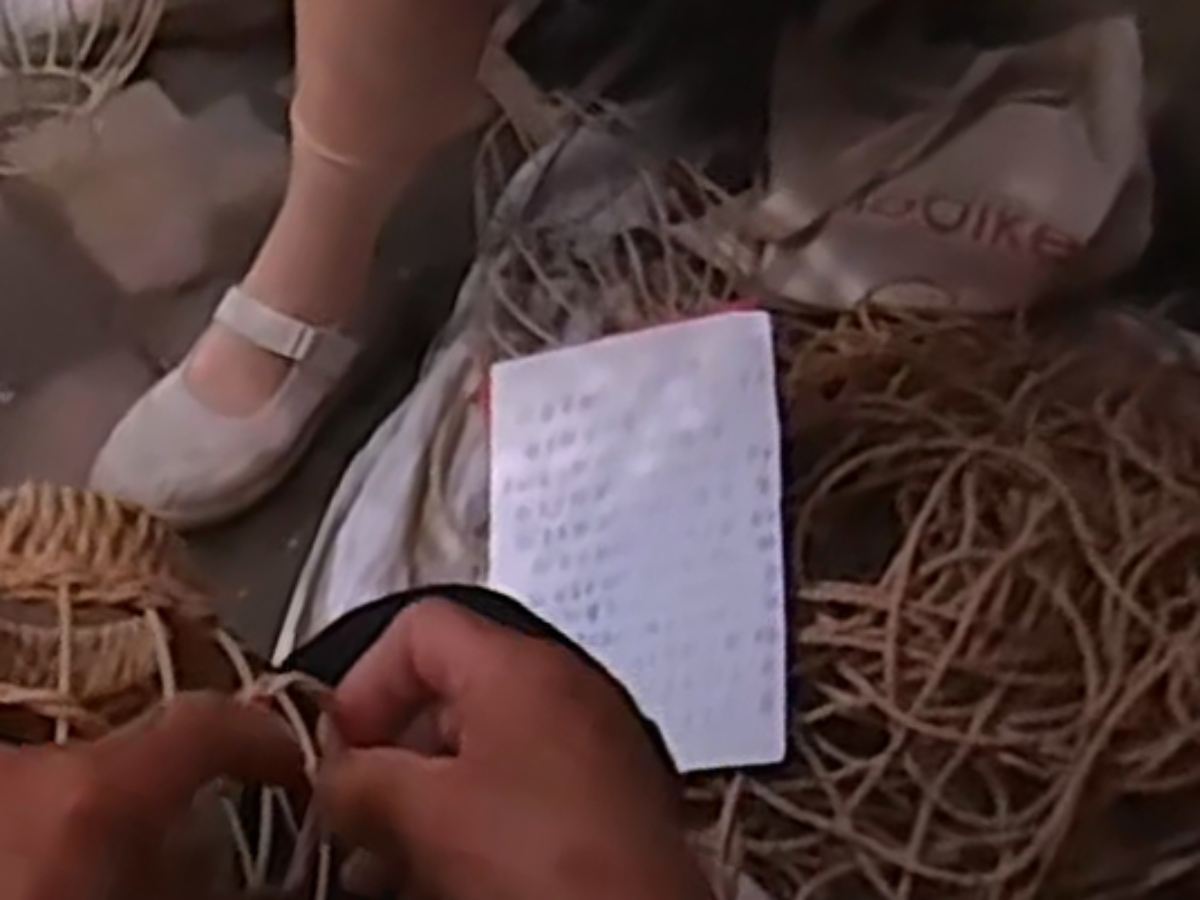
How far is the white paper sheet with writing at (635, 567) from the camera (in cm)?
96.9
